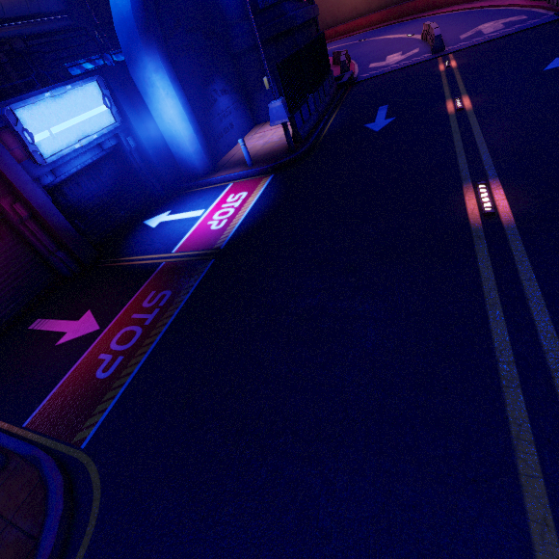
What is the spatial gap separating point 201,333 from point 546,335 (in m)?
5.20

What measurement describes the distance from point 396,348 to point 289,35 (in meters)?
15.7

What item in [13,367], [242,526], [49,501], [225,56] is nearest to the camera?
[242,526]

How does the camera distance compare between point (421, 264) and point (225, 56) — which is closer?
point (421, 264)

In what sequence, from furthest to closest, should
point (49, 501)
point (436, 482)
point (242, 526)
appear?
point (49, 501), point (242, 526), point (436, 482)

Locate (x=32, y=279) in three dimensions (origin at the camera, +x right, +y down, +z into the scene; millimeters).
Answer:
(-7715, 10, 9422)

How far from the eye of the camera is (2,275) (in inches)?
344

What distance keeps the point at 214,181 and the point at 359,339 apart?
1000 centimetres

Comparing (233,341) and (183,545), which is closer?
(183,545)

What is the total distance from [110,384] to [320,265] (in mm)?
4611

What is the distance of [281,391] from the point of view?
14.6 feet

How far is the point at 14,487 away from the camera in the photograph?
14.5ft

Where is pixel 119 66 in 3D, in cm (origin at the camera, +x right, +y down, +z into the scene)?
(-602, -806, 1138)

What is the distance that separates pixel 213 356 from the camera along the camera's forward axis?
539cm

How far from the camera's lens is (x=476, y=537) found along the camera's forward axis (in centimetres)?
278

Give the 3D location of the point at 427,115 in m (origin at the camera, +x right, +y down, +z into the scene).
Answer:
(5.04, -5.61, 10.58)

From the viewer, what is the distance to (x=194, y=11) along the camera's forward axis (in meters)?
12.8

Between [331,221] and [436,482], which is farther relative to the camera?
[331,221]

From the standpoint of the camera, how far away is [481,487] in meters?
3.02

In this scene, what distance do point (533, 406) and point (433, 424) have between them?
1031 millimetres

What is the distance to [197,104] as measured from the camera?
12864 millimetres

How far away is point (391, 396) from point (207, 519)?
8.49ft

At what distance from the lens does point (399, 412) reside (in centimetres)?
375
